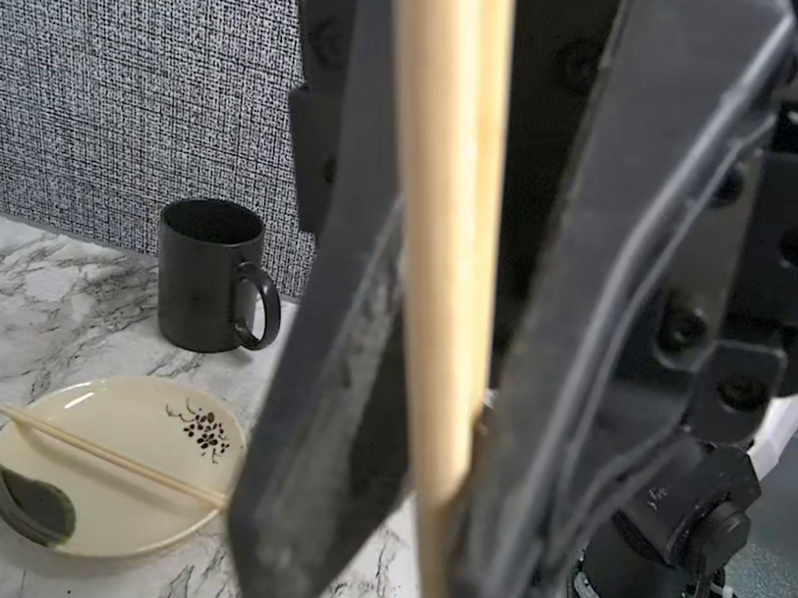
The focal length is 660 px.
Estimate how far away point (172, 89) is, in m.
0.63
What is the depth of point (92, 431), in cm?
43.2
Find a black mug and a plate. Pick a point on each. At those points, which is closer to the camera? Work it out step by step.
Black mug: at (212, 278), depth ~ 50.5 cm
Plate: at (75, 503), depth ~ 39.1 cm
Compare the depths: 39.1 < 50.5
Closer: plate
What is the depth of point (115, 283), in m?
0.58
